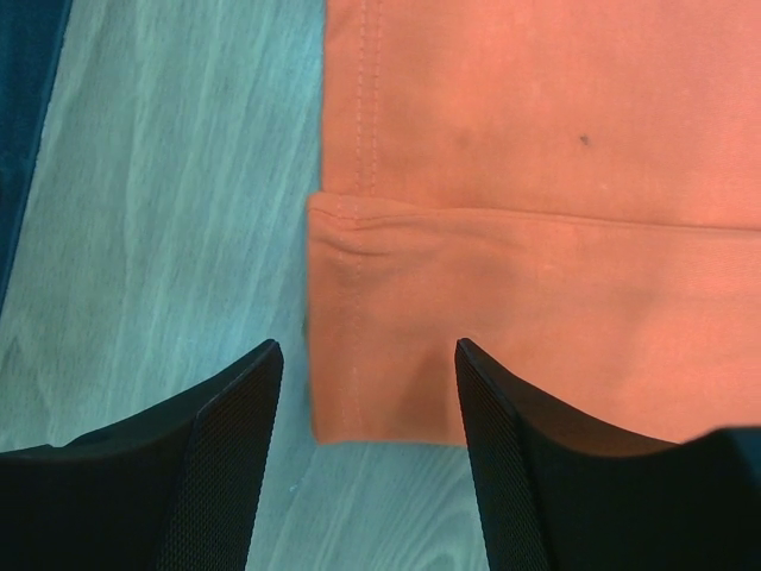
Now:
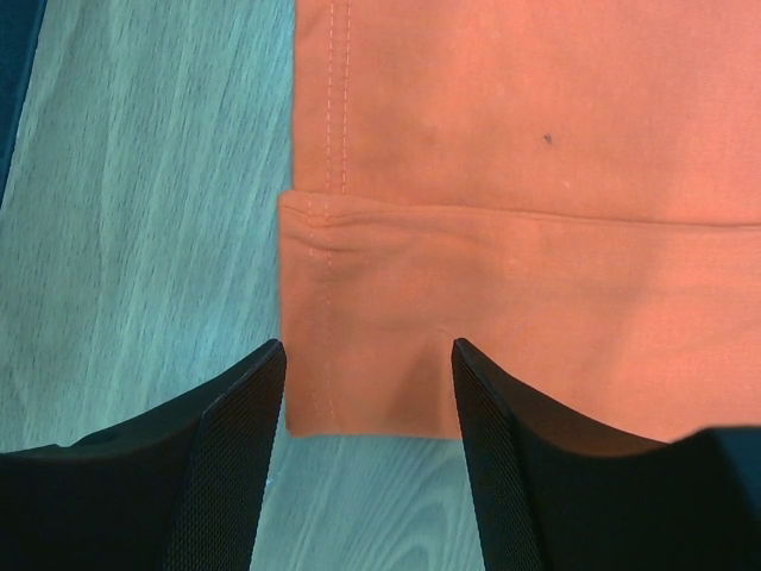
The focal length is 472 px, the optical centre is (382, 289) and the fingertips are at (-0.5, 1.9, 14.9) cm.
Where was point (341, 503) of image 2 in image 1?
[366, 511]
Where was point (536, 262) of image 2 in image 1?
[571, 267]
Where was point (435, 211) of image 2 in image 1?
[468, 214]
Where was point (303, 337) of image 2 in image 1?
[330, 343]
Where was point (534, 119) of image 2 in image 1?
[570, 119]
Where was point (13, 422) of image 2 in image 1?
[37, 425]
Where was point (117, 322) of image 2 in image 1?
[141, 325]
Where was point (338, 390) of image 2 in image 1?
[365, 397]
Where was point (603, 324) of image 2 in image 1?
[638, 331]
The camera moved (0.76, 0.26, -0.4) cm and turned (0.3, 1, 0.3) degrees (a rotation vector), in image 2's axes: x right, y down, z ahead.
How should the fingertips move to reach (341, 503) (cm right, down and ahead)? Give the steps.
In image 1: (366, 511)
Lens distortion: small
Corrected for the turn = (366, 511) rotated by (-0.3, -1, -0.3) degrees = (359, 514)
Disparity in x = 359 - 341 = 18 px
Pixels from centre = 359 - 382 = -23 px
Depth = (focal length * move right - pixels from centre * move ahead) / disparity = (472 * 0.76 - (-23) * (-0.4)) / 18 = (358.72 - 9.2) / 18 = 349.52 / 18 = 19.4 cm
Right of the camera = (x - centre x) * depth / focal length = (341 - 382) * 19.4 / 472 = -1.7 cm
Down from the camera = (y - centre y) * depth / focal length = (503 - 289) * 19.4 / 472 = 8.8 cm
From the fingertips = (right, down, depth) - fingertips = (-1.7, 8.8, 19.4) - (-0.5, 1.9, 14.9) = (-1.2, 6.9, 4.5) cm
Between the fingers? no
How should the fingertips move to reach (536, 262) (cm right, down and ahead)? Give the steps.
In image 1: (571, 267)
Lens distortion: small
Corrected for the turn = (571, 267) rotated by (-0.3, -1, -0.3) degrees = (561, 269)
Disparity in x = 561 - 536 = 25 px
Pixels from centre = 561 - 382 = 179 px
Depth = (focal length * move right - pixels from centre * move ahead) / disparity = (472 * 0.76 - 179 * (-0.4)) / 25 = (358.72 - (-71.6)) / 25 = 430.32 / 25 = 17.2 cm
Right of the camera = (x - centre x) * depth / focal length = (536 - 382) * 17.2 / 472 = 5.6 cm
Down from the camera = (y - centre y) * depth / focal length = (262 - 289) * 17.2 / 472 = -1.0 cm
From the fingertips = (right, down, depth) - fingertips = (5.6, -1.0, 17.2) - (-0.5, 1.9, 14.9) = (6.1, -2.9, 2.3) cm
Between the fingers? no
